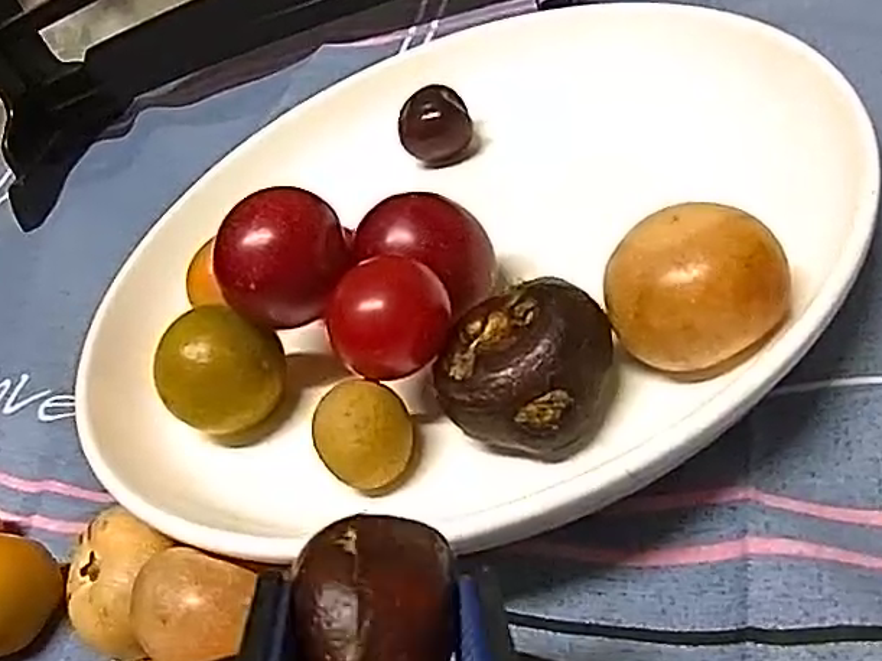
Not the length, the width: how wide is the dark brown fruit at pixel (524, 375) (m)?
0.043 meters

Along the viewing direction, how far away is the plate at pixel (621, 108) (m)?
0.301 meters

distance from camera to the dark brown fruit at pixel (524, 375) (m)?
0.202 meters

